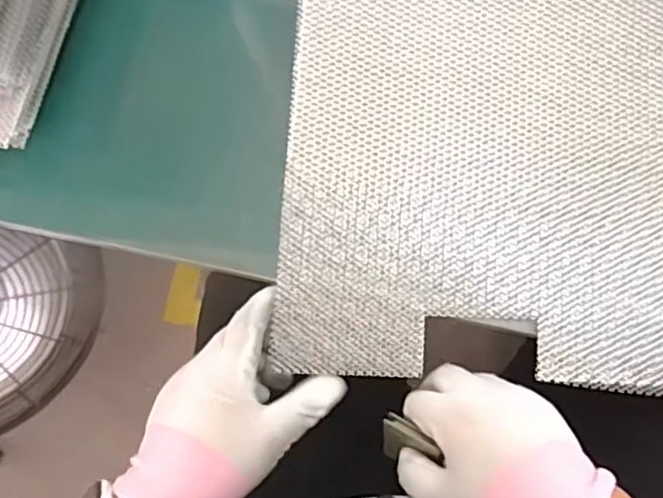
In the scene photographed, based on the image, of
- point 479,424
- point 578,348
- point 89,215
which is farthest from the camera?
point 89,215

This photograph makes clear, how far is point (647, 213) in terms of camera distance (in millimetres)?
431

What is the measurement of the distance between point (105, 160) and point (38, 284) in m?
0.208

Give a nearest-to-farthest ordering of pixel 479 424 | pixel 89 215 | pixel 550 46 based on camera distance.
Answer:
pixel 479 424
pixel 550 46
pixel 89 215

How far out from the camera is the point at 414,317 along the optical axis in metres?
0.439

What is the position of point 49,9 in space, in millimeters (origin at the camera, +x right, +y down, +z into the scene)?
(-182, -157, 480)

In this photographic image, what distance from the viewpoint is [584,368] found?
0.412m

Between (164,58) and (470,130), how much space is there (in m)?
0.687

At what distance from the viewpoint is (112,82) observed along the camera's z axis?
1015 millimetres

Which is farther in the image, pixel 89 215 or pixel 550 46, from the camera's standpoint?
pixel 89 215

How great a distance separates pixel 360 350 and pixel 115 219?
706mm

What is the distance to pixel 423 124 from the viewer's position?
468mm

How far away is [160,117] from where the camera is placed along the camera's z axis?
1.062 m

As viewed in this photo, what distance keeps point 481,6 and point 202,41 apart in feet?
2.131

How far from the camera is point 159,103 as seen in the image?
1.058 meters

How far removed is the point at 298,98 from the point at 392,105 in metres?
0.066

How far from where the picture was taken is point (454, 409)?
15.37 inches

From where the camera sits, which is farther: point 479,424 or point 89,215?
point 89,215

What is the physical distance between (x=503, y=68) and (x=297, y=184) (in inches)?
6.64

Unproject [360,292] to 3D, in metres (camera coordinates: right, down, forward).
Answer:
(0.022, 0.030, 0.451)

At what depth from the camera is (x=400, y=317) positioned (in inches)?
17.40

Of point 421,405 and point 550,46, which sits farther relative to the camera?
point 550,46

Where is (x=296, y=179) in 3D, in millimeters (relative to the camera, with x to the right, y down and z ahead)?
(-21, -46, 460)
